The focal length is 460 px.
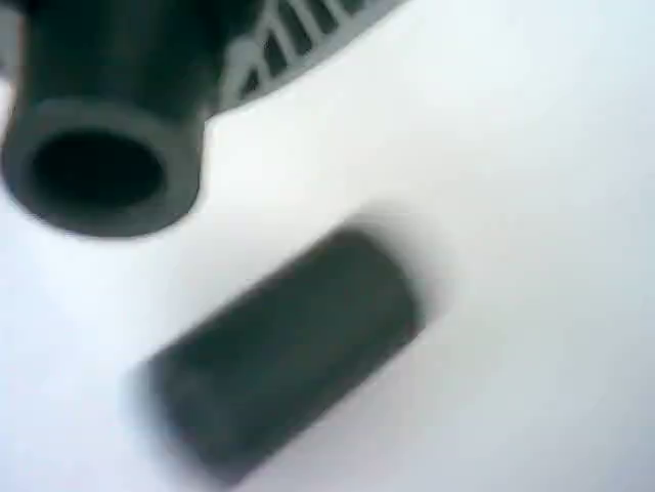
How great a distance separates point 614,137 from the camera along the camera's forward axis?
0.526 feet

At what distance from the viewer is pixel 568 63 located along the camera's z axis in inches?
5.84

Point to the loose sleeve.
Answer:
(288, 350)

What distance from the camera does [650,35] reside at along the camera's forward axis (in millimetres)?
143

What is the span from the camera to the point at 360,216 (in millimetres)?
179

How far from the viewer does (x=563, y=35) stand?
0.473 feet

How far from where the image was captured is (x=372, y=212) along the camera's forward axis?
178mm

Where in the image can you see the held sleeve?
(103,165)

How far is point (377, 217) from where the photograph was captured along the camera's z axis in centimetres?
17.8

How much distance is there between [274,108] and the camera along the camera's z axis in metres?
0.16
